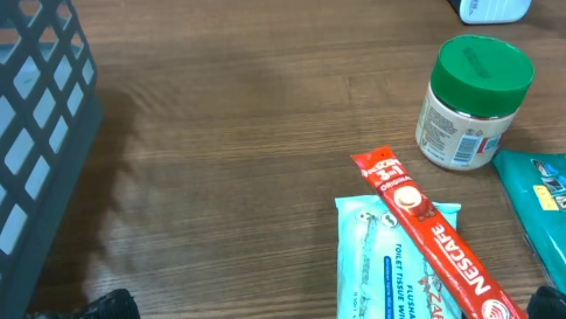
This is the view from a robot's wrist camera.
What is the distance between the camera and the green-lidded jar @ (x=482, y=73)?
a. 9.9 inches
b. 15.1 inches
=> a
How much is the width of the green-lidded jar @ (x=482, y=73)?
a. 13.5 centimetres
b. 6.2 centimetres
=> b
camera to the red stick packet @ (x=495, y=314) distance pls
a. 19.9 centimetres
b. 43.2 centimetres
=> a
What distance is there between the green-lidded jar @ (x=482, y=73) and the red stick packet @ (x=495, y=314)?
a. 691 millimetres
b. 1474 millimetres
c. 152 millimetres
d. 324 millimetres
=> c
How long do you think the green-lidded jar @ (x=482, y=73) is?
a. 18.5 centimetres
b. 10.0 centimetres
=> b
